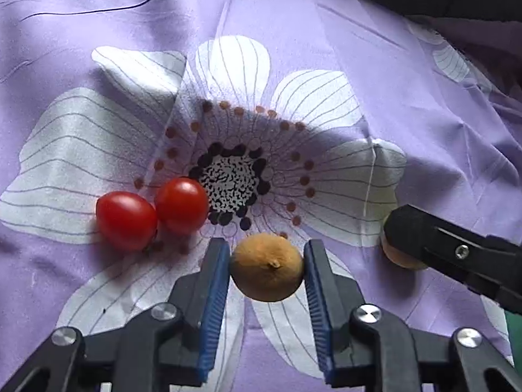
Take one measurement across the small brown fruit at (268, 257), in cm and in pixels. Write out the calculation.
True size: about 2.5 cm
Edge pixels: (261, 302), (273, 233)
Size in pixels = sqrt((273 - 261)^2 + (302 - 233)^2) = 70 px
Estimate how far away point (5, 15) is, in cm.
18.1
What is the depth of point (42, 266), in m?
0.108
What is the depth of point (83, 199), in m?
0.138
